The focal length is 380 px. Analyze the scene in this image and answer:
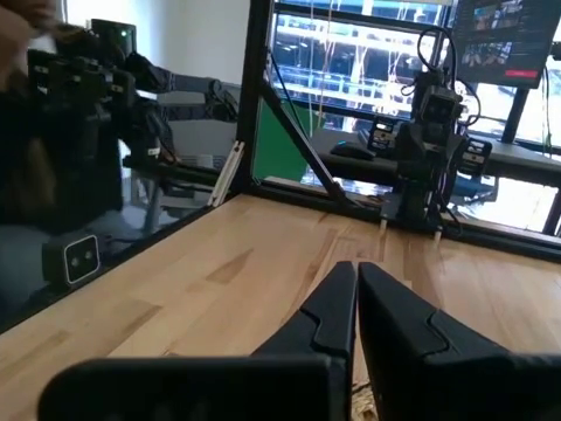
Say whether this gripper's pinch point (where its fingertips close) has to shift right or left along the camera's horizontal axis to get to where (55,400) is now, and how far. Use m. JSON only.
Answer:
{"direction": "left", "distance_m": 0.044}

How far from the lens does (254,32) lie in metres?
0.710

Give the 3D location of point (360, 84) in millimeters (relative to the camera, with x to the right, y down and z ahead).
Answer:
(695, -1082, 3180)

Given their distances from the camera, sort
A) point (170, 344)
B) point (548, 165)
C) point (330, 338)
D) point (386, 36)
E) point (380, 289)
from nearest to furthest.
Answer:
point (330, 338)
point (380, 289)
point (170, 344)
point (548, 165)
point (386, 36)

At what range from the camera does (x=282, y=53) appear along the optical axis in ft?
10.878

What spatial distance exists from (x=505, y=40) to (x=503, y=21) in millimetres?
62

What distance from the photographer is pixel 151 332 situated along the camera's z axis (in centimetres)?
36.9

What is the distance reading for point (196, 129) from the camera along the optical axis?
89.9cm

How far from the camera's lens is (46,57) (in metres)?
0.703

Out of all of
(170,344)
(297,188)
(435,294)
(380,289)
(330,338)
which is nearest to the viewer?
(330,338)

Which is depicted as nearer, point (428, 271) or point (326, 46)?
point (428, 271)

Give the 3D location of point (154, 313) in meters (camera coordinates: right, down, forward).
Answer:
(-0.125, 0.105, 0.395)

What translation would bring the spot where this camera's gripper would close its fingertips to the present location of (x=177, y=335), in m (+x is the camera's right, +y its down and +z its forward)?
(-0.120, 0.099, 0.261)

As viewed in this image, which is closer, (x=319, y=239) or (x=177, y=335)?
(x=177, y=335)

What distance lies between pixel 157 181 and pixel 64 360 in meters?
0.575

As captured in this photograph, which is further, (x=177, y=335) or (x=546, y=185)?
(x=546, y=185)

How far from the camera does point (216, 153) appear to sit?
0.919 meters

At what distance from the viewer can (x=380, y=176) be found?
911 mm

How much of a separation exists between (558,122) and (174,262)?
12.043ft

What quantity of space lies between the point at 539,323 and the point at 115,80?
82.7cm

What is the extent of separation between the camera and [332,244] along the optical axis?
24.13 inches

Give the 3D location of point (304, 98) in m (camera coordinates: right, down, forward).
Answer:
(0.223, -0.994, 3.352)

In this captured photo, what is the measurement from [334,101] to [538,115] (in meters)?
1.781

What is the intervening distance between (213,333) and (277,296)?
0.322ft

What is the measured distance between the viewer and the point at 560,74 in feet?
9.582

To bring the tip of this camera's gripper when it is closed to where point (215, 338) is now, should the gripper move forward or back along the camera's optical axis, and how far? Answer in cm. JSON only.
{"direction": "forward", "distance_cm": 26.2}

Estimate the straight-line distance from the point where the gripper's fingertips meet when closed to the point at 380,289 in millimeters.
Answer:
24
